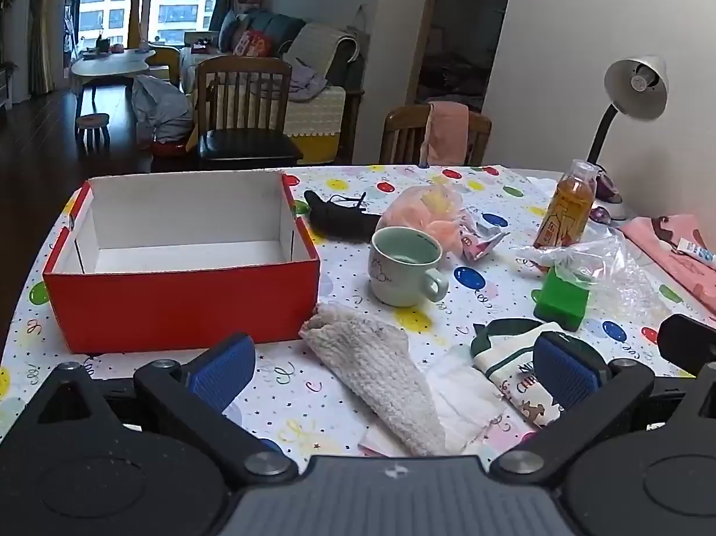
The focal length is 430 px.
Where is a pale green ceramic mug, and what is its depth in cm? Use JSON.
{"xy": [410, 281], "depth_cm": 49.8}
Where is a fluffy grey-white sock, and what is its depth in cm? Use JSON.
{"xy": [365, 352], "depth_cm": 39.0}
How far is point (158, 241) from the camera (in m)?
0.527
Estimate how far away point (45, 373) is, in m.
0.313
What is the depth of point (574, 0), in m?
1.101
